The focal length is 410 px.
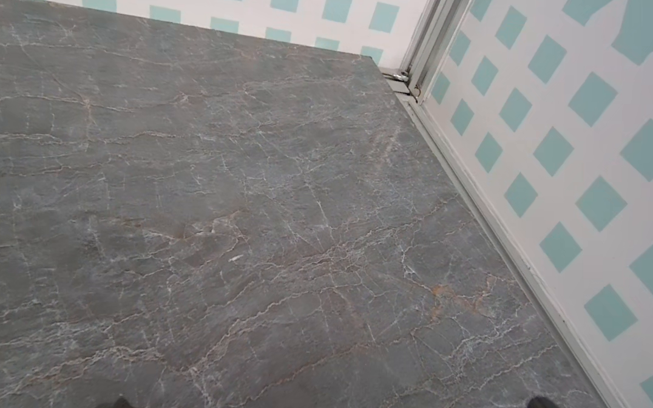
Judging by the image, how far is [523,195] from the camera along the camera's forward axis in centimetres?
37.8

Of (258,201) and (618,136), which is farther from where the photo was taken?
(618,136)

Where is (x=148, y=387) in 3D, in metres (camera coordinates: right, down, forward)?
(-0.076, 0.073, 0.174)

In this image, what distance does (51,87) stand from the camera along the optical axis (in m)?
0.29

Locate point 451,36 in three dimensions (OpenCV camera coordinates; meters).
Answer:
(0.145, -0.180, 0.474)

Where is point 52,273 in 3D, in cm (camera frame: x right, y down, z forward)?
(-13.2, 3.1, 19.5)

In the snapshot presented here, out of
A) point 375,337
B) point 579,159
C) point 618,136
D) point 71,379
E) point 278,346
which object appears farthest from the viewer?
point 579,159

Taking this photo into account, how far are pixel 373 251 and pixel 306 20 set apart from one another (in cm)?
31.0

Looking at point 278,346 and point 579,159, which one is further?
point 579,159

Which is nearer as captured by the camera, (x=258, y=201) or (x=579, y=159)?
(x=258, y=201)

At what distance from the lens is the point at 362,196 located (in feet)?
1.01

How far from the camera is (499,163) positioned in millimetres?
405

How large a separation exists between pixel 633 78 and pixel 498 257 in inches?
5.89

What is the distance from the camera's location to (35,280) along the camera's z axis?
0.19 m

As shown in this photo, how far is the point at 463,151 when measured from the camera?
0.45 m

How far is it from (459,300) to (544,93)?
0.20 metres

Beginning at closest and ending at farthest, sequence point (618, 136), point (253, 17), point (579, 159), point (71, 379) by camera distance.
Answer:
point (71, 379), point (618, 136), point (579, 159), point (253, 17)

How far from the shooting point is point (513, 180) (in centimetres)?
38.9

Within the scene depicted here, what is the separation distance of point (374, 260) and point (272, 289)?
0.242ft

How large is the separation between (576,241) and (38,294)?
1.188ft

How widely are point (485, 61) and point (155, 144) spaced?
33.3cm

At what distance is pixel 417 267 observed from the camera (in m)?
0.27

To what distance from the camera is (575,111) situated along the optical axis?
1.089ft
